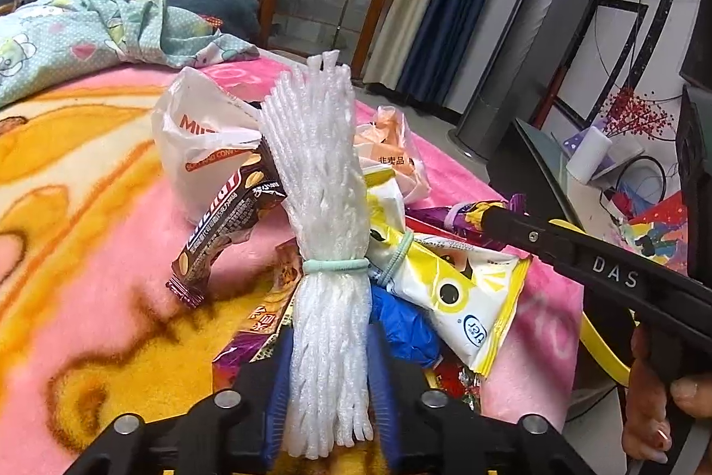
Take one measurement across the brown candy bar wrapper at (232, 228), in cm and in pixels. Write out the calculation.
Actual size ~ 2.0 cm
Edges: (208, 209), (246, 239)
Size in pixels = sqrt((246 - 208)**2 + (239 - 209)**2) = 48 px
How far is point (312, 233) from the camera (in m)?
0.119
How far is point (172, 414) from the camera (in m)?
0.110
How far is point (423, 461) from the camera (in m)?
0.062
